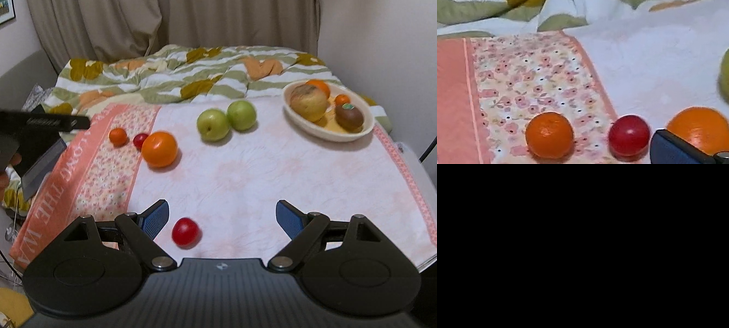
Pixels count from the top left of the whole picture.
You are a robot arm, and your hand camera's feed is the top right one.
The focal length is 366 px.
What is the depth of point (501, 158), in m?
0.275
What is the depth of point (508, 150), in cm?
28.1
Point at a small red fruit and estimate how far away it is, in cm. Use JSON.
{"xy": [629, 135], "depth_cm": 25.7}
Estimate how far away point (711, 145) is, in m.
0.223
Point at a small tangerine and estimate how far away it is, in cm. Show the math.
Pixel: (549, 135)
Edges: (545, 112), (554, 163)
Apparent size = sqrt((554 - 545)^2 + (163 - 112)^2) = 52 px
Actual size: about 4.0 cm
Distance = focal length * actual size / apparent size = 366 * 4.0 / 52 = 28.2 cm
